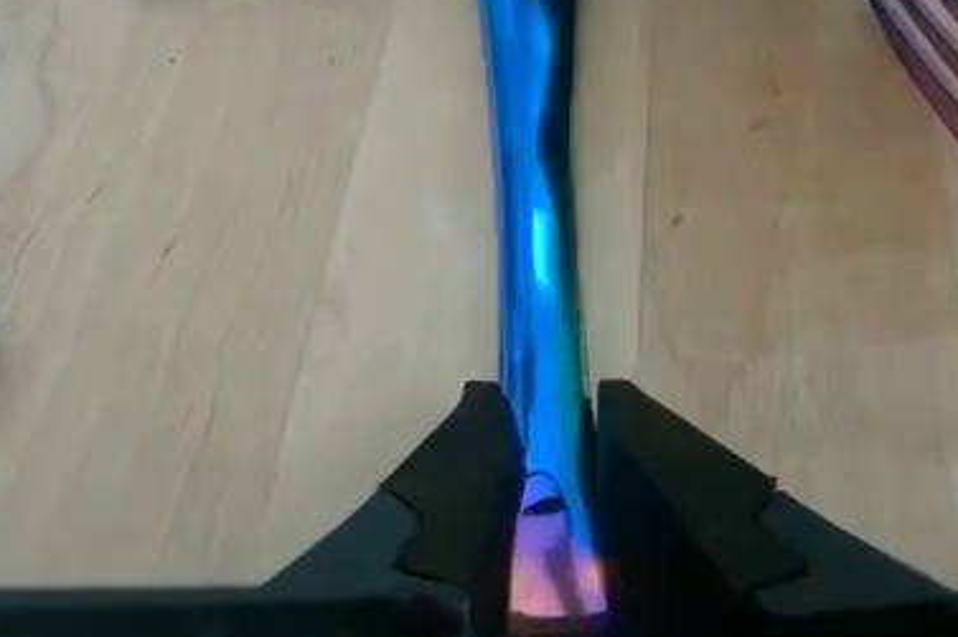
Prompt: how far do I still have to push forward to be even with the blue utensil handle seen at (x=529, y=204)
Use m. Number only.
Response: 0.023

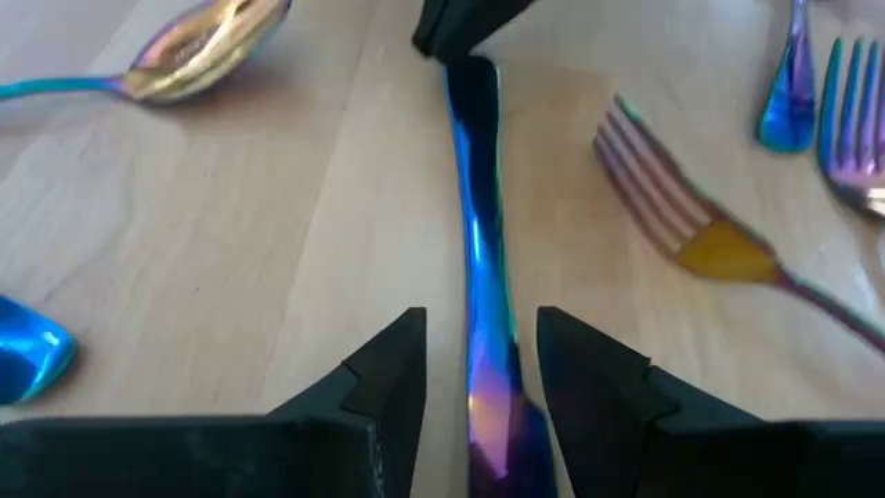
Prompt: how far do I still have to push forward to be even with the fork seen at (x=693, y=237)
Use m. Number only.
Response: 0.019

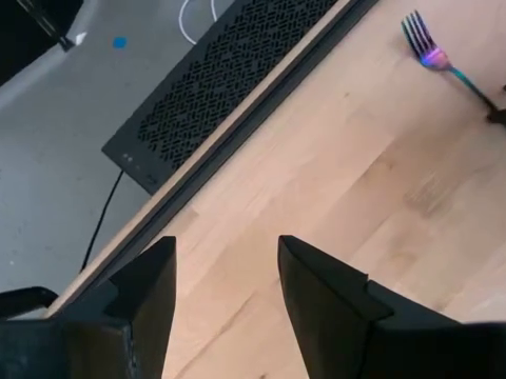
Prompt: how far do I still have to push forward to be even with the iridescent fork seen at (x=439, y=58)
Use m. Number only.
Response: 0.283

